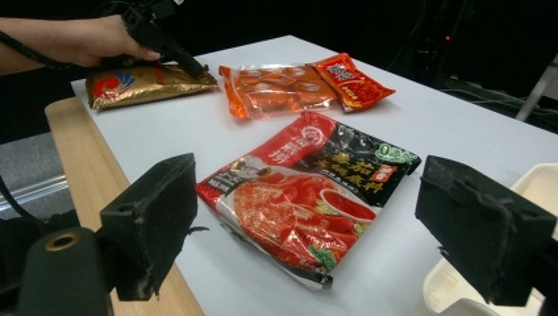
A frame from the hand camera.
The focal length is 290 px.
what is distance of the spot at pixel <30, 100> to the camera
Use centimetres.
~112.2cm
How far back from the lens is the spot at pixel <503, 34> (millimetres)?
~1723mm
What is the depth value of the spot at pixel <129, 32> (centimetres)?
~41.5cm
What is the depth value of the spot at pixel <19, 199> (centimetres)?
~112.5cm
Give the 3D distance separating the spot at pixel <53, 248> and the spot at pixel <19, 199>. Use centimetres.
~145.7cm
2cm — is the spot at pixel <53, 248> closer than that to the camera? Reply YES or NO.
NO
